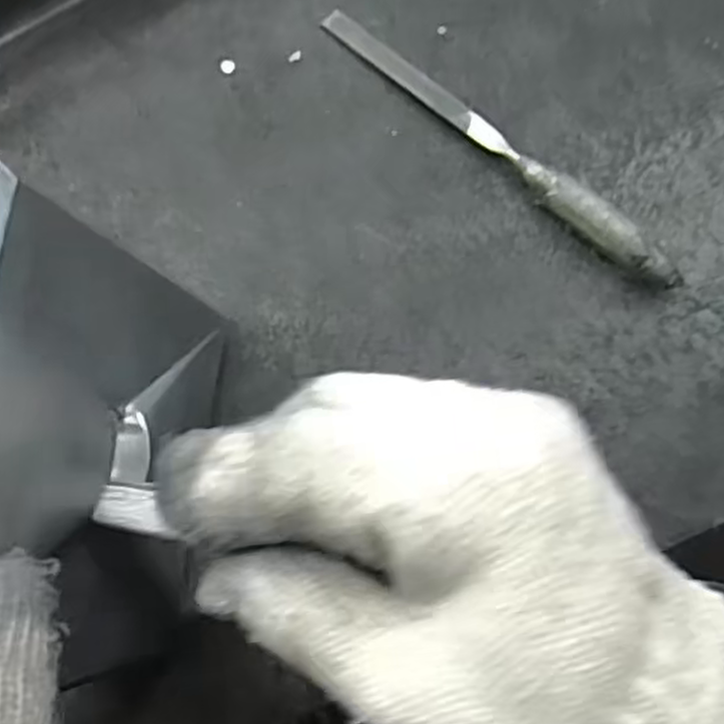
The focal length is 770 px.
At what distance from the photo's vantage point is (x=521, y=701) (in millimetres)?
158

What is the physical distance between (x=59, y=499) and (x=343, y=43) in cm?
22.3

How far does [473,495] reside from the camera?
0.155 m

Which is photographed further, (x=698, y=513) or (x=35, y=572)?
(x=698, y=513)

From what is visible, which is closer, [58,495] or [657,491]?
[58,495]

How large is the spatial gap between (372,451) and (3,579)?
0.087 meters

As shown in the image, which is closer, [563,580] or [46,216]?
[563,580]

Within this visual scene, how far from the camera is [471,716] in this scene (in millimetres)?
163

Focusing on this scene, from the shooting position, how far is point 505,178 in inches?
12.35

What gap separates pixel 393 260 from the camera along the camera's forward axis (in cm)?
30.7

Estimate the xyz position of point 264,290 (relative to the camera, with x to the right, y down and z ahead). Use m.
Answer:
(-0.039, -0.028, 0.306)

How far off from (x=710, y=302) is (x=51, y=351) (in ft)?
0.803

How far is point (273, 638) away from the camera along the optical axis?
0.607 feet

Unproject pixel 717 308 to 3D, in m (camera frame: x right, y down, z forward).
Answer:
(0.140, -0.021, 0.304)

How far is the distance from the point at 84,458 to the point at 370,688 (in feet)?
0.319

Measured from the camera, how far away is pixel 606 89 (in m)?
0.321

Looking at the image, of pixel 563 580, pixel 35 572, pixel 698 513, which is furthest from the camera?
pixel 698 513

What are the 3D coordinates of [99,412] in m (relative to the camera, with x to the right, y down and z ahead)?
(-0.073, 0.014, 0.212)

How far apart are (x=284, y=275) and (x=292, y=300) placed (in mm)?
11

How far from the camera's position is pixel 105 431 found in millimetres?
216

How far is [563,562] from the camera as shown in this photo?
0.154 metres

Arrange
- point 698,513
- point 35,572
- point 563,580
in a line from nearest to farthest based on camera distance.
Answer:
point 563,580 < point 35,572 < point 698,513

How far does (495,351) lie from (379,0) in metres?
0.159
